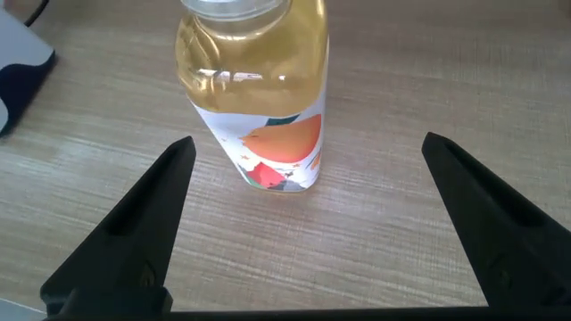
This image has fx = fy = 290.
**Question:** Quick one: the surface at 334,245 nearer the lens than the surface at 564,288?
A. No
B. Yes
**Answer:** A

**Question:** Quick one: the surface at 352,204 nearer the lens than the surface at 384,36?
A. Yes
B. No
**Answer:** A

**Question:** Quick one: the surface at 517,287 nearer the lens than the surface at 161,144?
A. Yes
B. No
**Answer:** A

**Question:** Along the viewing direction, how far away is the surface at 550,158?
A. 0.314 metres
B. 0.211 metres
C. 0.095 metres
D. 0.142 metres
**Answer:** B

